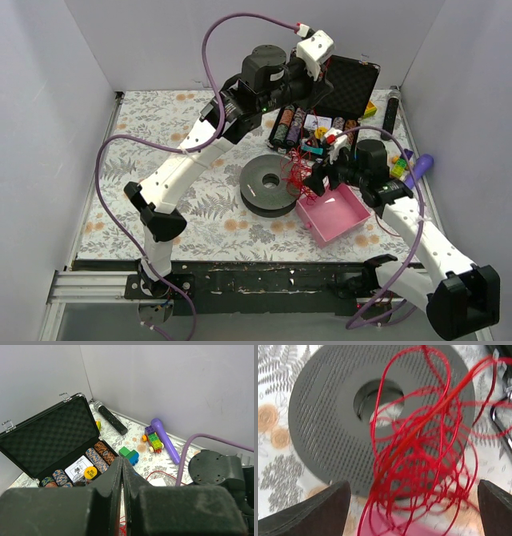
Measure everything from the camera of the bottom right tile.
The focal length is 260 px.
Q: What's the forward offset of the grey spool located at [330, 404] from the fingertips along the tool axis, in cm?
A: 13.5 centimeters.
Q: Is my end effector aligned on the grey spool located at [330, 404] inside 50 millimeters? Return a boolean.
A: False
